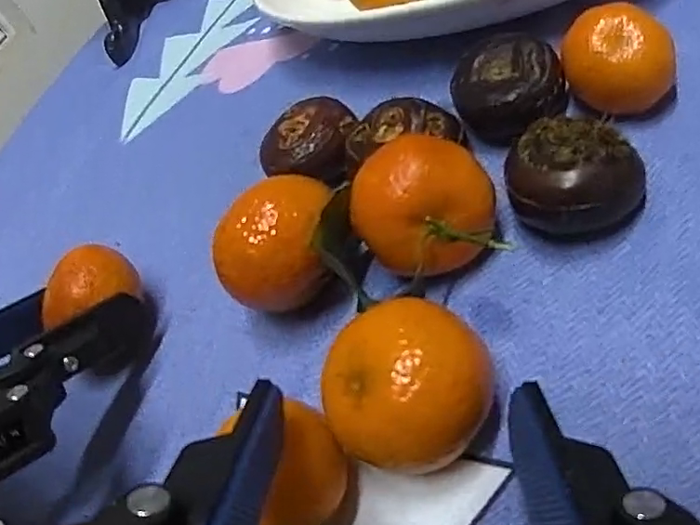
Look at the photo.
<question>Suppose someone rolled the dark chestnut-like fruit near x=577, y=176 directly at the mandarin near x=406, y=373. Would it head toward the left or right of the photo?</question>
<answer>Left</answer>
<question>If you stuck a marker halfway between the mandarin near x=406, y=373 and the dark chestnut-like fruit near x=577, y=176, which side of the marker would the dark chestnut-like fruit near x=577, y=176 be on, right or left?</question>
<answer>Right</answer>
